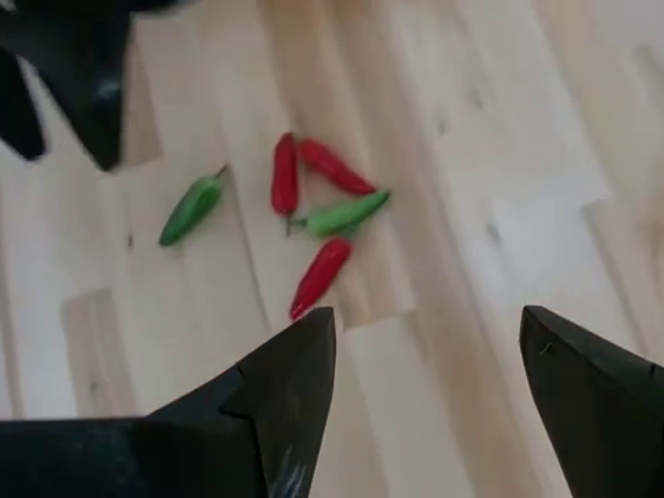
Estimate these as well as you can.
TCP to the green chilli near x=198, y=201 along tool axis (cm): 17.7
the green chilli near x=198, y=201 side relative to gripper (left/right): left
